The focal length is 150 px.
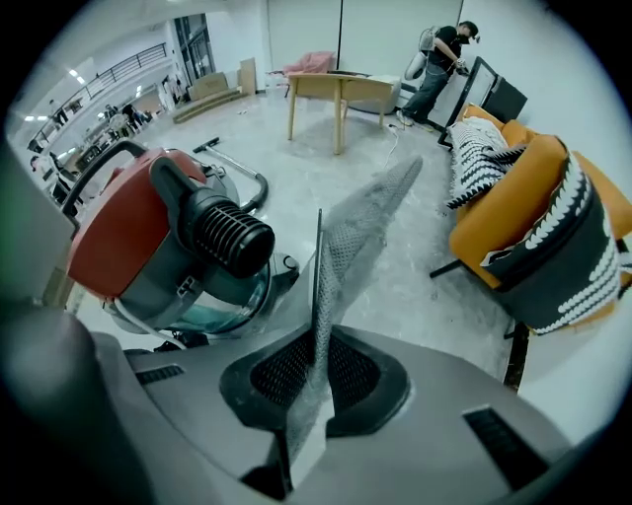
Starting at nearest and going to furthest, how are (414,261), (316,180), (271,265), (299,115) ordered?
(271,265)
(414,261)
(316,180)
(299,115)

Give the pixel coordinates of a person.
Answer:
(438, 55)

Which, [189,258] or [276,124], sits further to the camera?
[276,124]

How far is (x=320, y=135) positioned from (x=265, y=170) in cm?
59.0

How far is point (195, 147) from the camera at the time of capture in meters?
1.040

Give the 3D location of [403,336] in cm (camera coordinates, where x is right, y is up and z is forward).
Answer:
(27.7, -27.1, 39.4)

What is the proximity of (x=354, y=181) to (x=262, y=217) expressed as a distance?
1.595 feet

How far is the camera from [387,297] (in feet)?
1.485

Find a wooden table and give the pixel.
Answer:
(340, 93)

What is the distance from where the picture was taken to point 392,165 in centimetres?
81.4

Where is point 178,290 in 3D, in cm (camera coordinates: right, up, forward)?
(-14.3, -4.1, 12.0)

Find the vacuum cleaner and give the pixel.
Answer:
[129,247]

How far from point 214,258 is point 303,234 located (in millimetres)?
468

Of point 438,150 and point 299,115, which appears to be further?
point 299,115

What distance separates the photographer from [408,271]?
492 millimetres

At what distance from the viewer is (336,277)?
10.1cm

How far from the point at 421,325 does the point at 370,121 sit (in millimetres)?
1838

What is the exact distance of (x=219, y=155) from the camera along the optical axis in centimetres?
86.7

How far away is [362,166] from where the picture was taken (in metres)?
0.788

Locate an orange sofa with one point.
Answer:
[533,217]

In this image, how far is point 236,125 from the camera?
1.222 m
